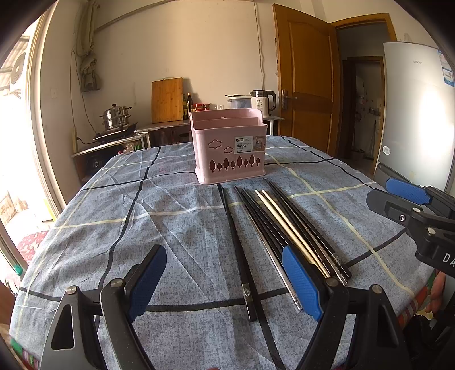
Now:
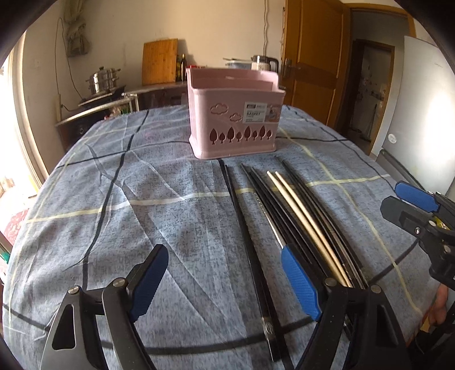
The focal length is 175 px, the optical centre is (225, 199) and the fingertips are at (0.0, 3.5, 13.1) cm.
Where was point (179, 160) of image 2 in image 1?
[186, 185]
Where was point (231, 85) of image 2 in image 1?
[223, 124]
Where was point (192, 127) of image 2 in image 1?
[196, 160]
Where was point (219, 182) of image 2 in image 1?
[216, 199]
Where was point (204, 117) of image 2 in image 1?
[204, 151]
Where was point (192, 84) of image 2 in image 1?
[194, 125]
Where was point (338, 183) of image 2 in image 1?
[318, 193]
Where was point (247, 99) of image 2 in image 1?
[236, 134]
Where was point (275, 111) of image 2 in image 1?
[261, 142]
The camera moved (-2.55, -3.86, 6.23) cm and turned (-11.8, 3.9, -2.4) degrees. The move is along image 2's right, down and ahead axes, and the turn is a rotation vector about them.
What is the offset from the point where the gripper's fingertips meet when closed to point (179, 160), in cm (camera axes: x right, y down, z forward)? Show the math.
Same point in image 1: (186, 185)
Lens distortion: too large to triangulate
Estimated depth ≈ 24.9 cm
Right of the camera ≈ -6.9 cm
Down from the camera ≈ -5.7 cm
From the fingertips = (right, down, depth) − fingertips = (-6.9, -5.7, 24.9) − (0.0, 3.5, 13.1) = (-6.9, -9.2, 11.8) cm
Between the fingers? no
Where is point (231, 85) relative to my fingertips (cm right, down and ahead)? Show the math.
Same point in image 1: (223, 124)
Lens distortion: too large to triangulate
Estimated depth ≈ 23.9 cm
Right of the camera ≈ 0.9 cm
Down from the camera ≈ -18.3 cm
From the fingertips = (right, down, depth) − fingertips = (0.9, -18.3, 23.9) − (0.0, 3.5, 13.1) = (0.9, -21.8, 10.8) cm
Between the fingers? no
